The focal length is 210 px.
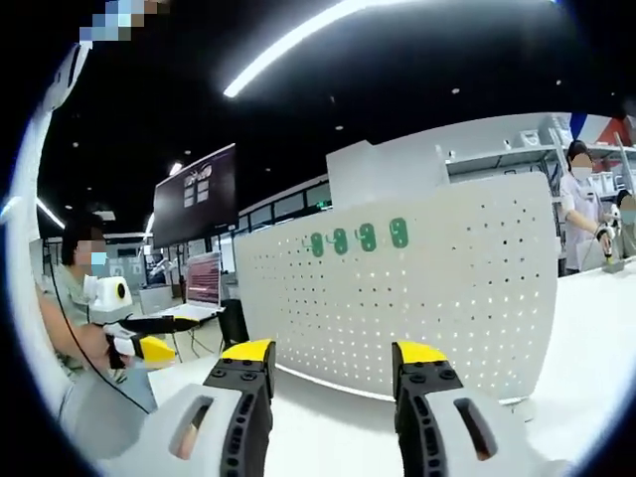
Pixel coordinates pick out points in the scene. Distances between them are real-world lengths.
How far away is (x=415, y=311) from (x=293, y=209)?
4.342 meters

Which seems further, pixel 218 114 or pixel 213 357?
pixel 218 114

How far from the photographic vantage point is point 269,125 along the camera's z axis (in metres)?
2.399

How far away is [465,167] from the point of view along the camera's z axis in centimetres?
185.8

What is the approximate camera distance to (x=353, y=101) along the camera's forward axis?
2125 millimetres

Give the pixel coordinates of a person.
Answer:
(581,204)

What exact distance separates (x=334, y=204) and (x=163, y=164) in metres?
2.897

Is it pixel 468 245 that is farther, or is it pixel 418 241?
pixel 418 241

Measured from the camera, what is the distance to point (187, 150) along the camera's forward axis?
2.326 meters

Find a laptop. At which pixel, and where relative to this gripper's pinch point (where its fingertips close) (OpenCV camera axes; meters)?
(194, 289), offset (-0.669, 0.162, 0.725)

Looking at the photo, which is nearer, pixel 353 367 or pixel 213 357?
pixel 353 367

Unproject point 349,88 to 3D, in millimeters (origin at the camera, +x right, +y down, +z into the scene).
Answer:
(221, -1771, 1901)

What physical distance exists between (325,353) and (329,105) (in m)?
2.630

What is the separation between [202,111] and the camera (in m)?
1.757

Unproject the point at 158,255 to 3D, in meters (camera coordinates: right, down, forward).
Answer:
(-3.985, 0.255, 3.691)

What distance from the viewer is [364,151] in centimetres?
285.5

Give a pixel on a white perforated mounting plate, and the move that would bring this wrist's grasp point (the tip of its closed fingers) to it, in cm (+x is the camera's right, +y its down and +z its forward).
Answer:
(417,299), offset (11.9, 2.6, 15.8)

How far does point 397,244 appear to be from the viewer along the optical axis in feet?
0.987

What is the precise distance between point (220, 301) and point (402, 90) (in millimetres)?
2659

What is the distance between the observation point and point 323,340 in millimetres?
395
